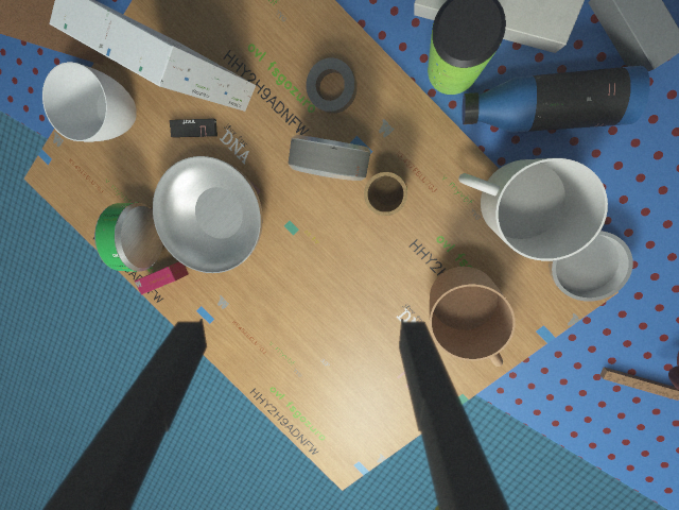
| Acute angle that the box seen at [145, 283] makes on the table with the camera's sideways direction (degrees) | 23 deg |
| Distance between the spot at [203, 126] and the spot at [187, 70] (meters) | 0.146 meters |
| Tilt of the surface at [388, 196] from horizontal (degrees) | 0 deg |
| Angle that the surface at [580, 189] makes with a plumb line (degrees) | 0 deg |
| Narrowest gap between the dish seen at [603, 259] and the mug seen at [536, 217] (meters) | 0.013 meters |
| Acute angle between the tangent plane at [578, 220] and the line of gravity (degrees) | 0 deg |
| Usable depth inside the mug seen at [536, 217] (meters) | 0.091 meters |
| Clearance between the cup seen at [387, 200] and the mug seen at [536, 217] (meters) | 0.052 meters |
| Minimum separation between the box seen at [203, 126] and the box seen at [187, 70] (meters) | 0.025 meters |
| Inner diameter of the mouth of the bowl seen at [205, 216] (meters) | 0.138 meters |
